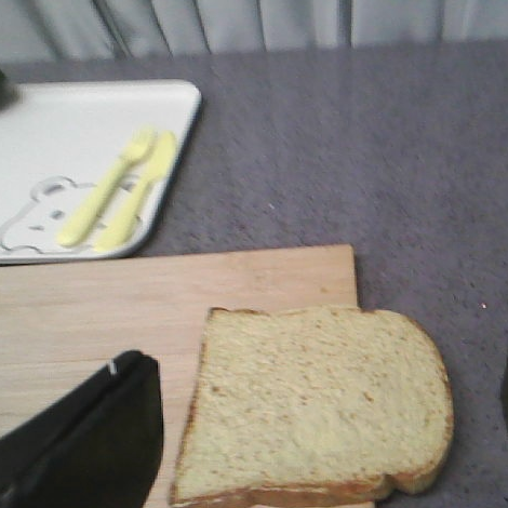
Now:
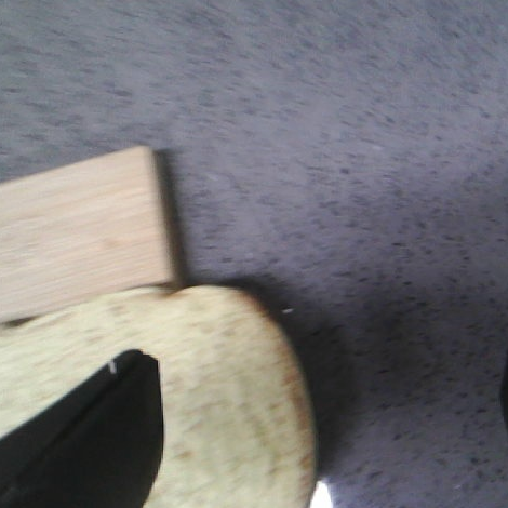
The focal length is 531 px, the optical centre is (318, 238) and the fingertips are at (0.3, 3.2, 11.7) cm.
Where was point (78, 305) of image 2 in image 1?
[310, 307]
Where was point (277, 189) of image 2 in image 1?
[422, 287]
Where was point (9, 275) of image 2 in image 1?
[258, 294]
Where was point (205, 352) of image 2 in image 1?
[388, 346]
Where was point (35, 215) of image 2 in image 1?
[278, 268]
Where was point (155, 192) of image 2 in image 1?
[352, 269]
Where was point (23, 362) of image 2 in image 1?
[273, 330]
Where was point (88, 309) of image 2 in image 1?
[316, 310]
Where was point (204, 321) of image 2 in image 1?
[388, 329]
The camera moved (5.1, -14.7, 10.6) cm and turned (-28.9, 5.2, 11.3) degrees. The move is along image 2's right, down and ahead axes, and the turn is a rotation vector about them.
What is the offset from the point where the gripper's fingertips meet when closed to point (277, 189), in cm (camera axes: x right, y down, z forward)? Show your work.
Match in image 1: (422, 287)
Lens distortion: small
With the camera's turn undone = (422, 287) rotated by (28.9, -5.2, -11.3) degrees = (359, -11)
Shift in y = -11 − 189 = -200 px
Pixels from centre = -11 − 238 = -249 px
Depth = (focal length × move down − pixels from centre × move ahead) / shift = (531 × (-14.7) − (-249) × 10.6) / (-200) = (-7805.7 − (-2639.4)) / (-200) = -5166.3 / (-200) = 25.8 cm
Right of the camera = (x − centre x) × depth / focal length = (277 − 318) × 25.8 / 531 = -2.0 cm
Down from the camera = (y − centre y) × depth / focal length = (189 − 238) × 25.8 / 531 = -2.4 cm
From the fingertips = (right, down, depth) − fingertips = (-2.0, -2.4, 25.8) − (0.3, 3.2, 11.7) = (-2.3, -5.6, 14.1) cm
If I closed now, would that point be between the fingertips? no
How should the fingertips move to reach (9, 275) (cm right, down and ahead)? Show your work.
Match in image 1: (258, 294)
Lens distortion: small
With the camera's turn undone = (258, 294) rotated by (28.9, -5.2, -11.3) degrees = (186, 32)
Shift in y = 32 − 275 = -243 px
Pixels from centre = 32 − 238 = -206 px
Depth = (focal length × move down − pixels from centre × move ahead) / shift = (531 × (-14.7) − (-206) × 10.6) / (-243) = (-7805.7 − (-2183.6)) / (-243) = -5622.1 / (-243) = 23.1 cm
Right of the camera = (x − centre x) × depth / focal length = (9 − 318) × 23.1 / 531 = -13.4 cm
Down from the camera = (y − centre y) × depth / focal length = (275 − 238) × 23.1 / 531 = 1.6 cm
From the fingertips = (right, down, depth) − fingertips = (-13.4, 1.6, 23.1) − (0.3, 3.2, 11.7) = (-13.7, -1.6, 11.4) cm
If I closed now, would that point be between the fingertips? no
